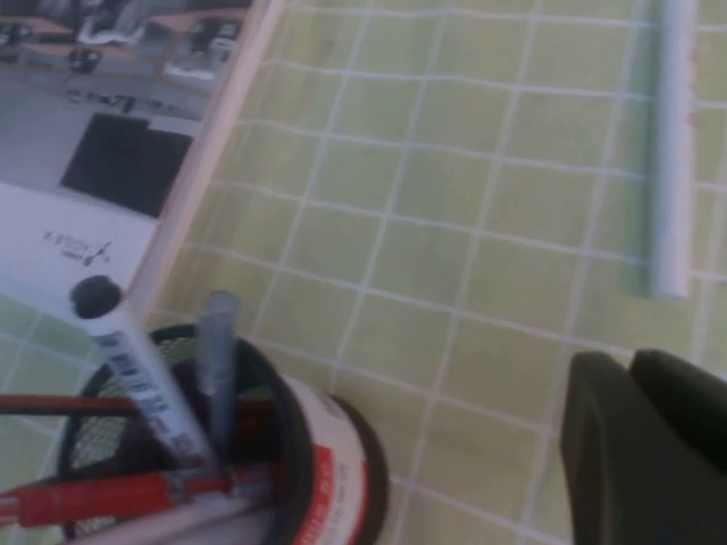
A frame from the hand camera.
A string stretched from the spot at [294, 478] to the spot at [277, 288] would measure 151 millimetres.
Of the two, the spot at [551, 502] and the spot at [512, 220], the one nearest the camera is the spot at [551, 502].
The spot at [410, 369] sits 308 millimetres from the camera.
